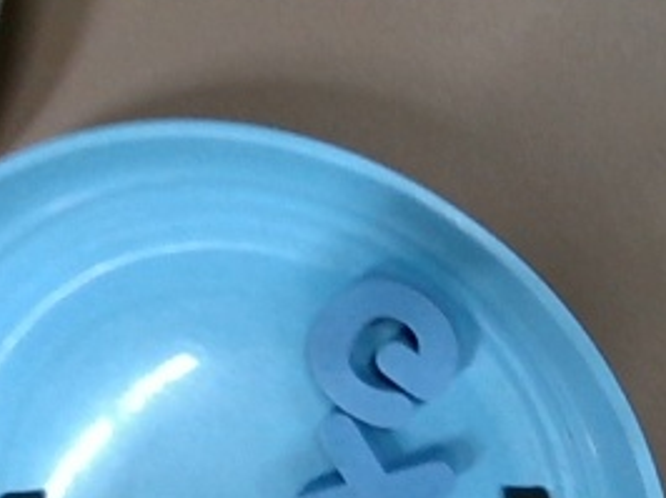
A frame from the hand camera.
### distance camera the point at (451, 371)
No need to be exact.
~21 cm.

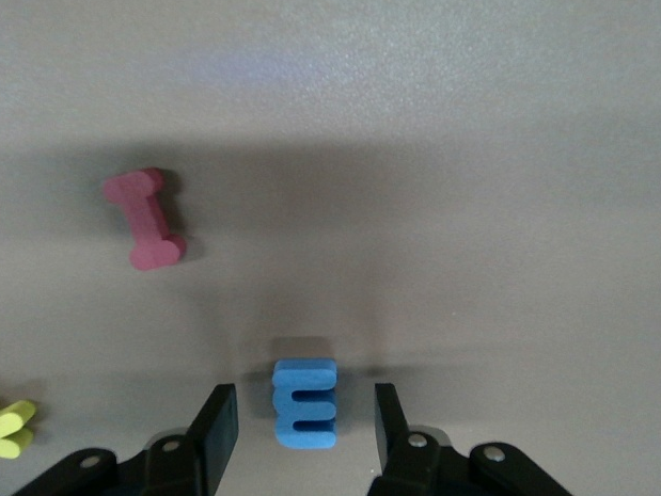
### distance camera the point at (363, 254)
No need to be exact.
~15 cm.

